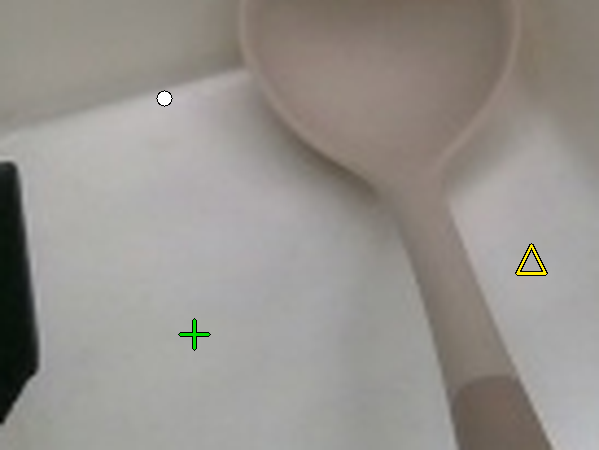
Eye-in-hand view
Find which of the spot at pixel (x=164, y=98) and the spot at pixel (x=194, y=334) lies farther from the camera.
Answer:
the spot at pixel (x=164, y=98)
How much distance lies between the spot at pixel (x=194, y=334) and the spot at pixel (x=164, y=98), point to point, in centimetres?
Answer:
roughly 8.8 cm
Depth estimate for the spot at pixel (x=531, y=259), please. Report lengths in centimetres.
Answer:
roughly 27.8 cm
